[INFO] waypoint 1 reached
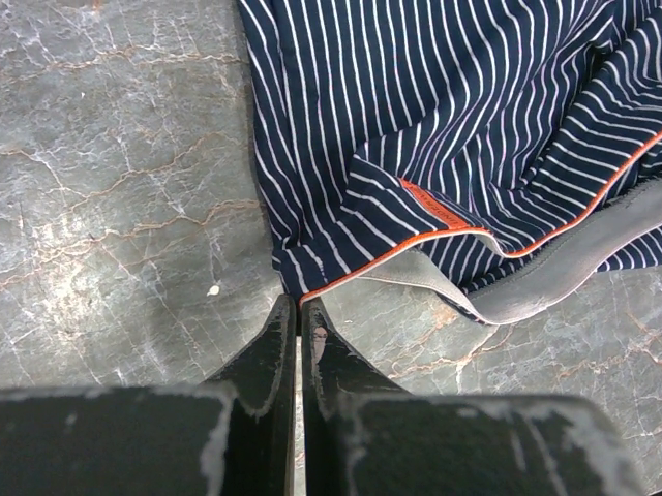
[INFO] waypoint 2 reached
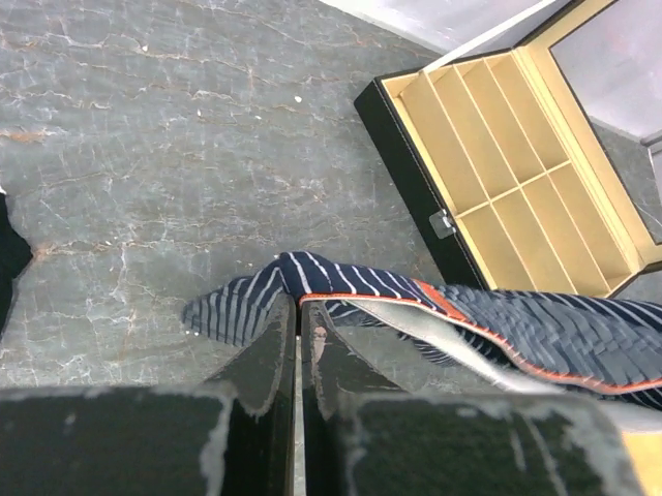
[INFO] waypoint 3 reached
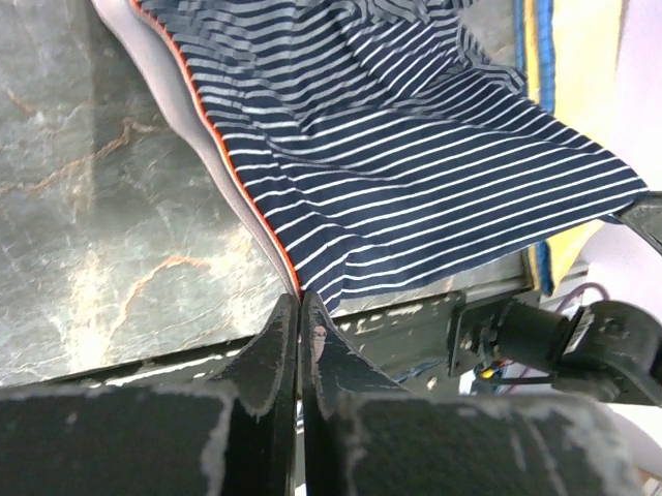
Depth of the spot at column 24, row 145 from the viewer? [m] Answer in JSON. {"result_m": 0.163}
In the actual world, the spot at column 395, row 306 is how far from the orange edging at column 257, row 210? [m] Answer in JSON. {"result_m": 0.226}
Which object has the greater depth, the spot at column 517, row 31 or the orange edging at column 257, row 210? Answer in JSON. {"result": "spot at column 517, row 31"}
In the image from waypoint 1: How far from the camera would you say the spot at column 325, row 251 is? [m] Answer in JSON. {"result_m": 0.153}
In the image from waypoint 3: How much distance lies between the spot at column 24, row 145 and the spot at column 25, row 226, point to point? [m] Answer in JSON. {"result_m": 0.032}
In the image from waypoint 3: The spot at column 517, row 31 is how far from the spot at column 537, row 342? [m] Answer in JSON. {"result_m": 0.290}
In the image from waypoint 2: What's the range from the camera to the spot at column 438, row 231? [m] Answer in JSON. {"result_m": 0.472}
